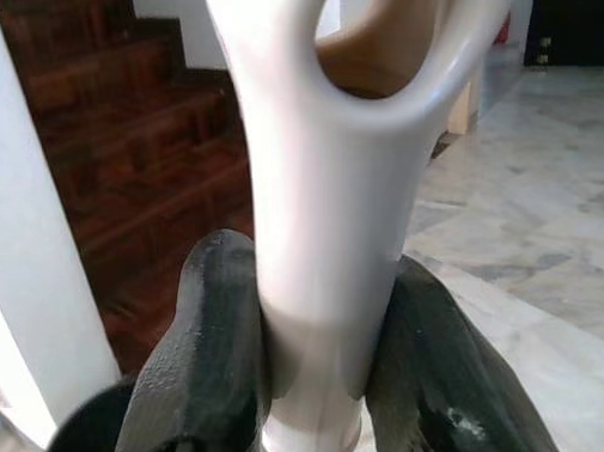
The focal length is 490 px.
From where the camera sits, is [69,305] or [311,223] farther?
[69,305]

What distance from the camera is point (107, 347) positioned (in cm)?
88.6

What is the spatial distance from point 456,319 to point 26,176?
0.759m

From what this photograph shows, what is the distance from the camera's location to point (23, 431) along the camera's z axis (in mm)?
972

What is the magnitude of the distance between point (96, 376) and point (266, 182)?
94.8 centimetres

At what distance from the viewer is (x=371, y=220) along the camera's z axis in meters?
0.061

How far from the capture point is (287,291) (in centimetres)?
6.7

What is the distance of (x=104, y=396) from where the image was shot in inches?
31.43

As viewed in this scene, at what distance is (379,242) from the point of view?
0.063 metres

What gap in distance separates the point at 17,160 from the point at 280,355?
2.411 feet

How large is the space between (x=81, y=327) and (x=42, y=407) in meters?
0.156

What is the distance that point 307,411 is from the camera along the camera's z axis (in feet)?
0.283

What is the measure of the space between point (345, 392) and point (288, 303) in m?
0.025

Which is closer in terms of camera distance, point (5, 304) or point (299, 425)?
point (299, 425)

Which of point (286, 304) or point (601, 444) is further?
point (601, 444)

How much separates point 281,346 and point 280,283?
1.2cm

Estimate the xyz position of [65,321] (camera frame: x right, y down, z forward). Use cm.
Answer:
(-40.6, 16.3, 80.2)

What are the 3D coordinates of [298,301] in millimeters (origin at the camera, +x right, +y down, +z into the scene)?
(-1, 11, 68)

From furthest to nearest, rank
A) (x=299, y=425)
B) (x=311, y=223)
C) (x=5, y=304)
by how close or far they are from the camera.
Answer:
(x=5, y=304) > (x=299, y=425) > (x=311, y=223)

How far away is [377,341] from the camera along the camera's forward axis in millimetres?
77

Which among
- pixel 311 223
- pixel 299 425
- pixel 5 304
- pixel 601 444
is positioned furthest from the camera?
pixel 601 444

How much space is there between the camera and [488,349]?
71 mm

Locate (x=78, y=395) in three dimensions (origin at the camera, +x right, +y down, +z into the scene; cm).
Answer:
(-41.0, 31.0, 85.7)
